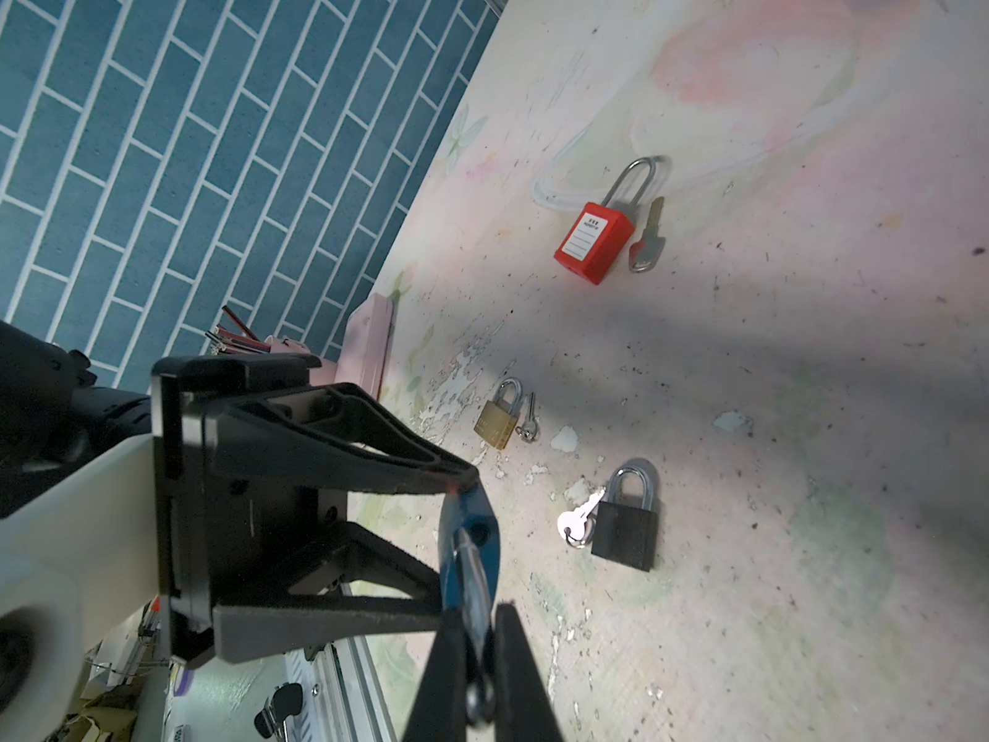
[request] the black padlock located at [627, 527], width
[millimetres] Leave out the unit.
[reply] 32
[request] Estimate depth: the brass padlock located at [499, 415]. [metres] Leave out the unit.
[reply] 0.328
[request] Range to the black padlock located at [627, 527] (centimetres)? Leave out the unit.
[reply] 22.1
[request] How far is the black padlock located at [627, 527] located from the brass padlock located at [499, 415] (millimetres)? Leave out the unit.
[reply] 133
